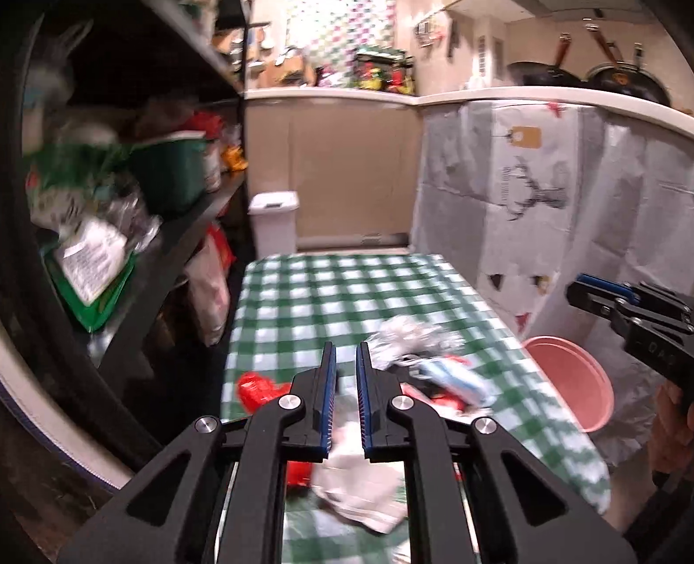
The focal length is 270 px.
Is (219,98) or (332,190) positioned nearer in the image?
(219,98)

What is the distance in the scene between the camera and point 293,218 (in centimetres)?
104.6

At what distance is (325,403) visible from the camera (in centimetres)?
8.2

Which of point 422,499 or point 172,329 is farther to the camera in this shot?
point 172,329

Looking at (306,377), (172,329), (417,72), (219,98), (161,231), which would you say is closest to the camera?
(306,377)

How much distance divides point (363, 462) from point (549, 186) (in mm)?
708

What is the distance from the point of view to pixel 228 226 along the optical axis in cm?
114.9

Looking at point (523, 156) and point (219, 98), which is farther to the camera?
point (219, 98)

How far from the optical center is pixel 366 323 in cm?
45.2

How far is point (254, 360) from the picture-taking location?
0.365m

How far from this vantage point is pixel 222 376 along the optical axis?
58.3 cm

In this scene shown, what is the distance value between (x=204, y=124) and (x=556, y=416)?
102.7 centimetres

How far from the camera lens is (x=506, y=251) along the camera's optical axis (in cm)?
70.6

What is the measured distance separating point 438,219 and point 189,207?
93.8 centimetres

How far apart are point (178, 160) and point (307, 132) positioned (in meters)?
0.826

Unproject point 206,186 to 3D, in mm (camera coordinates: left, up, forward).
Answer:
(369, 252, 609)

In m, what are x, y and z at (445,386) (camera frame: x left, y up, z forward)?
(-0.117, -0.125, 0.291)

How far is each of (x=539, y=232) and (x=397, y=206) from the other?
2.875 ft

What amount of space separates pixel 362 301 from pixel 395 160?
997 mm

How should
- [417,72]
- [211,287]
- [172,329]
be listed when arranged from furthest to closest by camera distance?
[417,72] > [211,287] > [172,329]

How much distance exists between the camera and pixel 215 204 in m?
0.566

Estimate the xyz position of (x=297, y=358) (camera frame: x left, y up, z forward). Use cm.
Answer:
(7.2, -11.0, 37.5)

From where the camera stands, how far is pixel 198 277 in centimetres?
57.0
